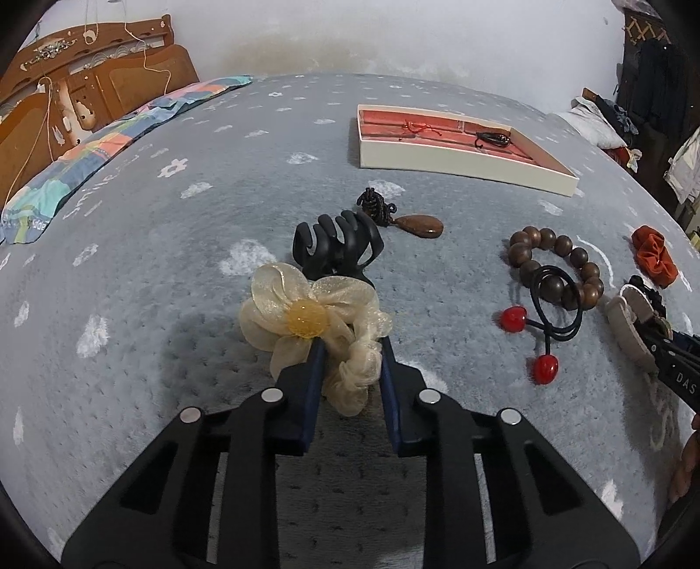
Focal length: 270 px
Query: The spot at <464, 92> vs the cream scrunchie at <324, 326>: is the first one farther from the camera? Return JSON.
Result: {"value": true}
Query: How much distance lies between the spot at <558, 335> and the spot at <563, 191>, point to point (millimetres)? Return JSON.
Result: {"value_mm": 294}
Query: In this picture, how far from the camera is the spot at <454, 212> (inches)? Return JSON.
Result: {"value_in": 9.2}
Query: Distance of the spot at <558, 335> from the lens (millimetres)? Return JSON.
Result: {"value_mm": 125}
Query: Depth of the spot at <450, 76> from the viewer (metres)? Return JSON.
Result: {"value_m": 1.156}
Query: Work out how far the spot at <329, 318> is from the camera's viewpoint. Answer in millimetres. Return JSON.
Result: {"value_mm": 109}
